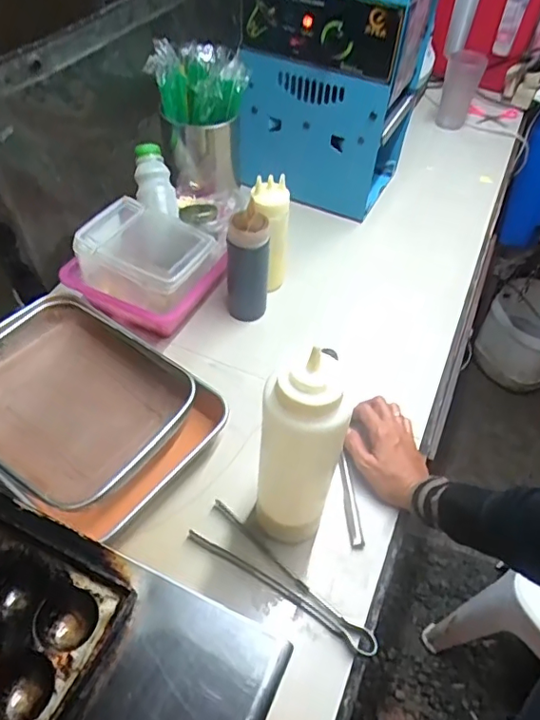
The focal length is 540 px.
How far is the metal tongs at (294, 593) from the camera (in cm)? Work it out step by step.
Edge pixels: (212, 506), (378, 644)
Actual size ≈ 23.0 cm
Size in pixels = √((378 - 212)² + (644 - 506)²) = 216 px
Distance = focal length · actual size / size in pixels = 540 · 23.0 / 216 = 57.5 cm
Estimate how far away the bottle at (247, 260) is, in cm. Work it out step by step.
Edge pixels: (250, 200), (249, 322)
Actual size ≈ 17.5 cm
Size in pixels = √((250 - 249)² + (322 - 200)²) = 122 px
Distance = focal length · actual size / size in pixels = 540 · 17.5 / 122 = 77.5 cm
